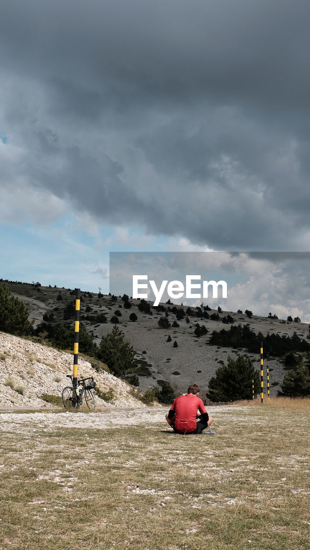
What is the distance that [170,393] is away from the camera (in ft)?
159

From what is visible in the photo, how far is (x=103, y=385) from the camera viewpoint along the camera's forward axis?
32.1 meters

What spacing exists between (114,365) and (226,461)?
4021 cm

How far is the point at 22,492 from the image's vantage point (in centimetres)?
441

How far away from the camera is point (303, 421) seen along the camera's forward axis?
13975 millimetres

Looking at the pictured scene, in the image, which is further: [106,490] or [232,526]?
[106,490]

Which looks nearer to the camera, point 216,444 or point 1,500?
point 1,500

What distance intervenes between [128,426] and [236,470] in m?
5.72

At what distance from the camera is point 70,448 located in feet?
23.8

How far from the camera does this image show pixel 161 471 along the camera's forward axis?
222 inches

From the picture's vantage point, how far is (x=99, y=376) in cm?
3324

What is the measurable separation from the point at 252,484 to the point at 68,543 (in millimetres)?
2669

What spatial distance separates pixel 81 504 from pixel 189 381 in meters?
70.3

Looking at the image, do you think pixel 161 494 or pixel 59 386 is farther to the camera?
pixel 59 386

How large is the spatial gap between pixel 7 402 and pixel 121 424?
11976 millimetres

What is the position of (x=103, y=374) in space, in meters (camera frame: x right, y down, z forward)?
(-4.18, 8.13, 34.17)

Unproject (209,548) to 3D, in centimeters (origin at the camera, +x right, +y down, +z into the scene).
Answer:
(40, 205, 310)

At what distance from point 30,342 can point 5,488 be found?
28525 millimetres

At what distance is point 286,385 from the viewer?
44495 millimetres

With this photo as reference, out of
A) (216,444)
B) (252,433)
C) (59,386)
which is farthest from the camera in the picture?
(59,386)

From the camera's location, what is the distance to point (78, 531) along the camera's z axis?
3.38 metres

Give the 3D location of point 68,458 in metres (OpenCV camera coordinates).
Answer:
(-1.31, 2.78, 6.36)

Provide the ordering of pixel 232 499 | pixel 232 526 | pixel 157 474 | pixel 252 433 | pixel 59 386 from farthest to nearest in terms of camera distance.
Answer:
pixel 59 386 → pixel 252 433 → pixel 157 474 → pixel 232 499 → pixel 232 526
